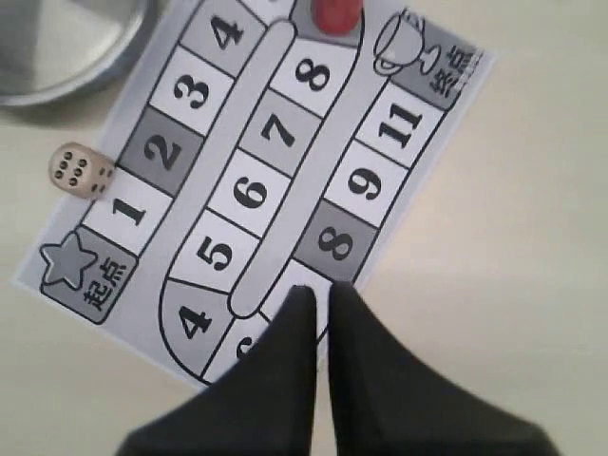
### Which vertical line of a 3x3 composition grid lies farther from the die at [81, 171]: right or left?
right

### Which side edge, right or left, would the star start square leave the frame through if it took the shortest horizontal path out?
left

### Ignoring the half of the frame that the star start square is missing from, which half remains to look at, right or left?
left

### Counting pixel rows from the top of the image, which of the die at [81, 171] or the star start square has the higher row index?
the star start square

